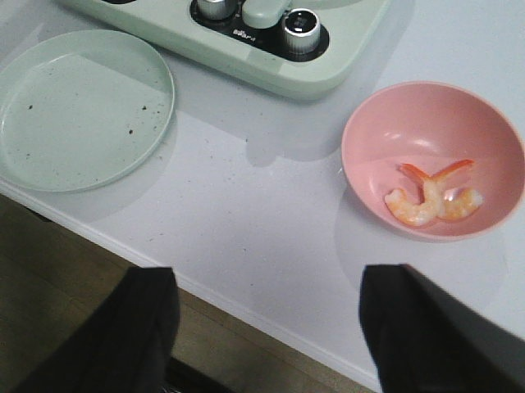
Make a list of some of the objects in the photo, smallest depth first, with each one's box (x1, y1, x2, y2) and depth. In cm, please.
1. shrimp: [385, 160, 483, 226]; 32.3 cm
2. light green toy stove: [59, 0, 391, 99]; 34.1 cm
3. pink bowl: [341, 82, 525, 240]; 35.0 cm
4. light green plate: [0, 30, 175, 192]; 40.0 cm

